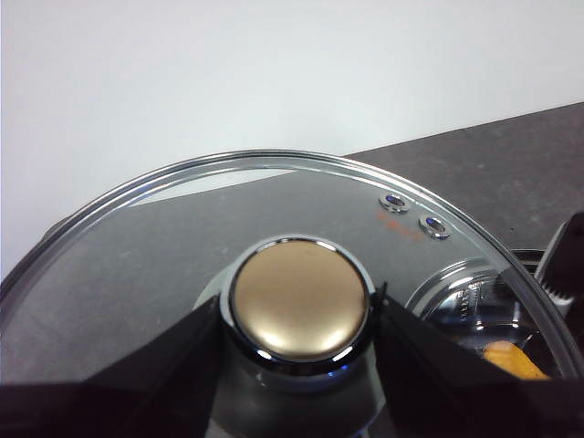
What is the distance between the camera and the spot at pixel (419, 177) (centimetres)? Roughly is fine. 76
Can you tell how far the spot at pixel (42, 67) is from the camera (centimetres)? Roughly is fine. 62
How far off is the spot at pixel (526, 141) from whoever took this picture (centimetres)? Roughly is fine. 78
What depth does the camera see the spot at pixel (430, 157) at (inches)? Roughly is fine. 31
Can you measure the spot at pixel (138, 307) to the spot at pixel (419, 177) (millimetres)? 665
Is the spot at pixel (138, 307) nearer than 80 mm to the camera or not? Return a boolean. False
